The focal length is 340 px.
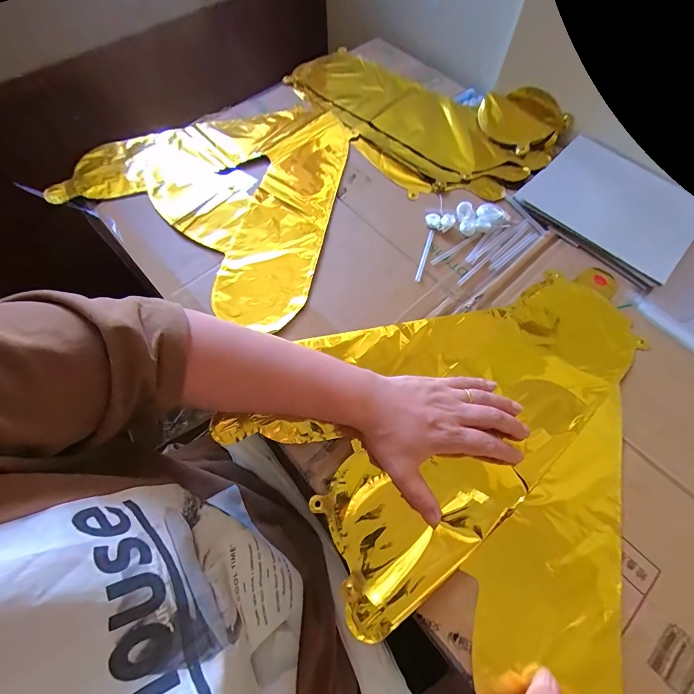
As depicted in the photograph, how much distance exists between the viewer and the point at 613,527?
0.961 ft

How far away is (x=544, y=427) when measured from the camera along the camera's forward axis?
33.1cm

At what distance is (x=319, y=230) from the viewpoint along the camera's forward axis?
1.404ft

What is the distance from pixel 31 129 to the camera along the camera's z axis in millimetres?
486

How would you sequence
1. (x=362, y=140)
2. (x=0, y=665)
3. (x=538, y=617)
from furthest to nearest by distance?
(x=362, y=140)
(x=538, y=617)
(x=0, y=665)

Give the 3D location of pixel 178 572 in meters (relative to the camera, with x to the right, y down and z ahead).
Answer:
(-0.101, 0.136, 0.203)

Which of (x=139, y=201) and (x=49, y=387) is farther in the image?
(x=139, y=201)

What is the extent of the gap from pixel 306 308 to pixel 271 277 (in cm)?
6.1

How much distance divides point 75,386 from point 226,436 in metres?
0.144

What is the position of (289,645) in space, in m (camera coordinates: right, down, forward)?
(-0.052, 0.272, 0.307)

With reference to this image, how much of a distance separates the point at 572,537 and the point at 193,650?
0.975ft

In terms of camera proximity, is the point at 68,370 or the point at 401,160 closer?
the point at 68,370

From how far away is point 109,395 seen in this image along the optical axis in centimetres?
22.4

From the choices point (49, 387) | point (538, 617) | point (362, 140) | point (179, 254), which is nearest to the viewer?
point (49, 387)

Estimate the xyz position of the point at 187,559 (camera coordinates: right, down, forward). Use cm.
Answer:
(-10.2, 13.6, 21.6)

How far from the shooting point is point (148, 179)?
48.6 centimetres

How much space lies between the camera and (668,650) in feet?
0.864

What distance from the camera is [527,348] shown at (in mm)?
363

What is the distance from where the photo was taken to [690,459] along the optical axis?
325mm

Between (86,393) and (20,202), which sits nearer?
(86,393)

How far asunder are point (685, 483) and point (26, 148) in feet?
3.229

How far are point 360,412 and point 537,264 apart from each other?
29.9 cm

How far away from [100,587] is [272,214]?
15.41 inches
